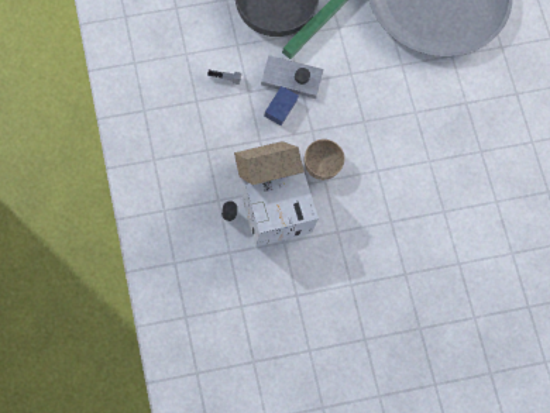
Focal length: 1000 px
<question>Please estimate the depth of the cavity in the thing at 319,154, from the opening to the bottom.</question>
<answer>about 0.013 metres</answer>
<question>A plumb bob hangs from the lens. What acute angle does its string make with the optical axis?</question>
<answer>about 19°</answer>
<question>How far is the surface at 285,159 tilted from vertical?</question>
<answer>about 64°</answer>
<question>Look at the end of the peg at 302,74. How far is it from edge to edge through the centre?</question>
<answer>about 0.016 metres</answer>
